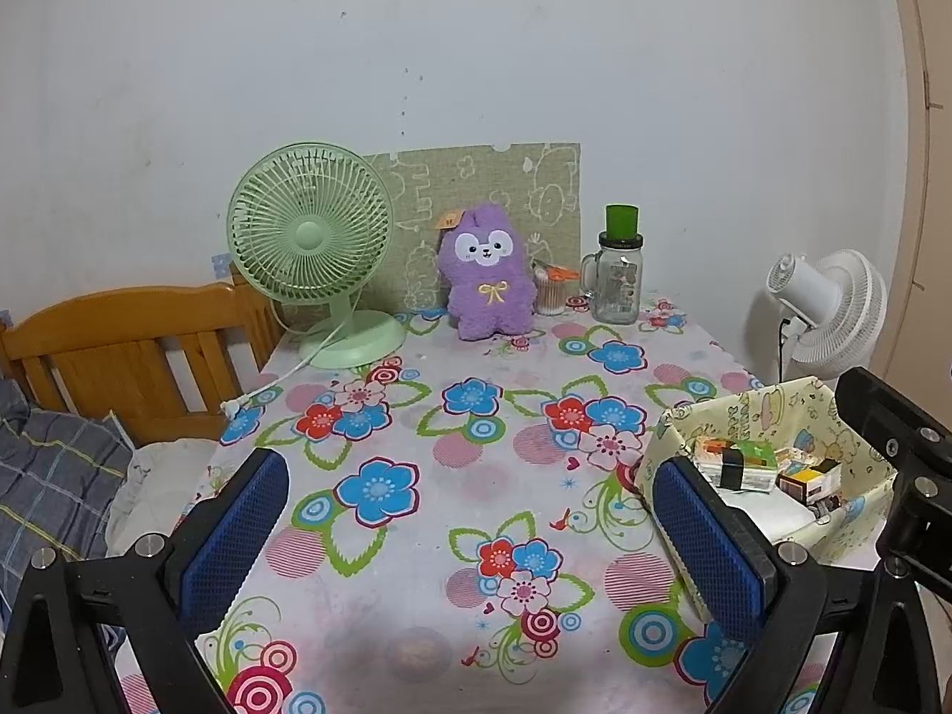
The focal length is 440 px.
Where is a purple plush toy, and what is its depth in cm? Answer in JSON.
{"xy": [481, 261], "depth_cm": 66.9}
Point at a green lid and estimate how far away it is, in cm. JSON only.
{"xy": [620, 215], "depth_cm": 63.0}
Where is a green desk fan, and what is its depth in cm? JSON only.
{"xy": [310, 212], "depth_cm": 49.5}
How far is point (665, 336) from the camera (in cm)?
64.3
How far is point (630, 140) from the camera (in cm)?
70.8
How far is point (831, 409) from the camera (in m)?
0.304
